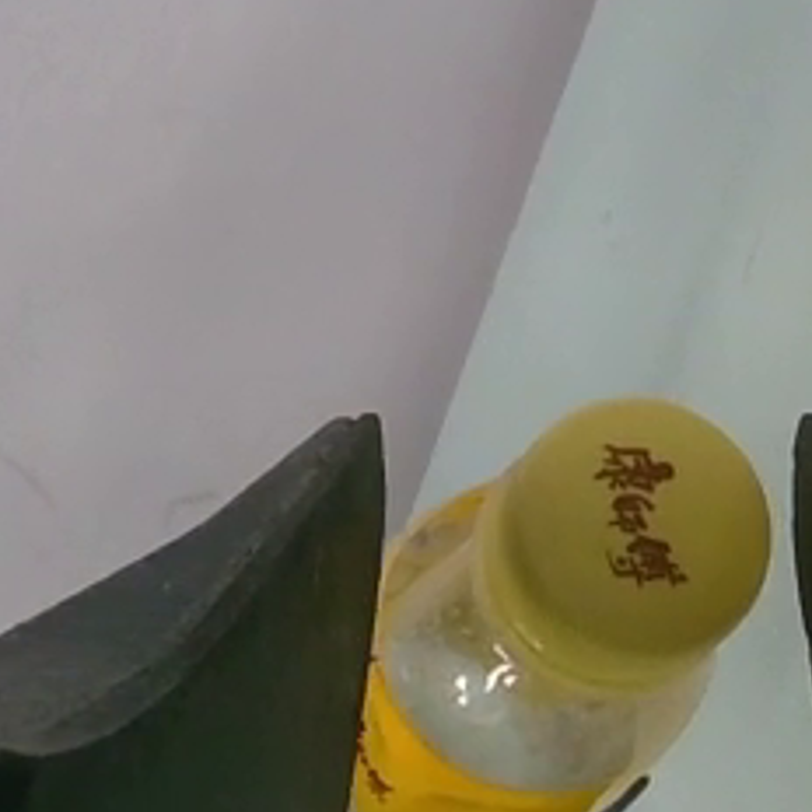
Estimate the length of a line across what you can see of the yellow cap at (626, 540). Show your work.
True size ≈ 2.9 cm
Edge pixels: (532, 447), (723, 637)
Size in pixels = sqrt((723 - 532)^2 + (637 - 447)^2) = 269 px
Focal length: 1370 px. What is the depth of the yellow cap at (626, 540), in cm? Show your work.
Distance from the camera = focal length * true size / size in pixels = 1370 * 2.9 / 269 = 14.8 cm
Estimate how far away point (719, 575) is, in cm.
14.8
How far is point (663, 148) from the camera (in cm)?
73.3
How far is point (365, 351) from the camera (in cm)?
86.7
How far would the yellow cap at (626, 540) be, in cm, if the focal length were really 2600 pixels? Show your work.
Distance from the camera = focal length * true size / size in pixels = 2600 * 2.9 / 269 = 28.0 cm
